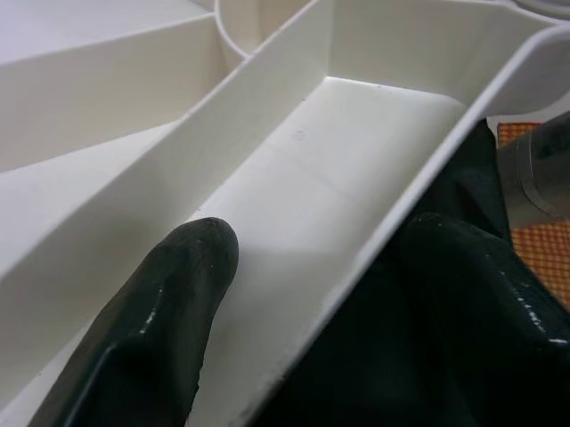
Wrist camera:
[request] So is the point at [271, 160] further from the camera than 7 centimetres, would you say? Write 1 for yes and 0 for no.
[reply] 1
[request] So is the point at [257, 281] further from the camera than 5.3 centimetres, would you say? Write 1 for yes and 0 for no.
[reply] 1
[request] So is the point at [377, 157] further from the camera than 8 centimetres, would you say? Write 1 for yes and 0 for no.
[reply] 1
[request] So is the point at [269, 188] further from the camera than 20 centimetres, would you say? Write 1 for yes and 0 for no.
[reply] 0
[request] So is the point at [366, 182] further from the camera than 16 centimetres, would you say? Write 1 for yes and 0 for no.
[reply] 0
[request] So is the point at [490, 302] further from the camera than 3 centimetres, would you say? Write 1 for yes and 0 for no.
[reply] 1
